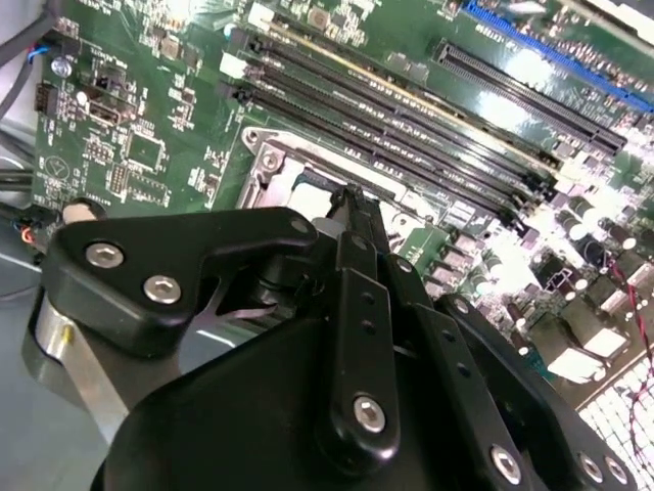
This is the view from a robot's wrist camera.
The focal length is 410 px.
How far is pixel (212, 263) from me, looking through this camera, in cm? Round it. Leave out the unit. 9
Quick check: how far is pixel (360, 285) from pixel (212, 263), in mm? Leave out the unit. 35
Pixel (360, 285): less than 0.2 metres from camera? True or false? true
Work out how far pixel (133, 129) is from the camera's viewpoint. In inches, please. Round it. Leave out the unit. 8
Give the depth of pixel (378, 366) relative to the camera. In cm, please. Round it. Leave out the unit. 8
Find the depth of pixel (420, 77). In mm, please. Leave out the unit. 172
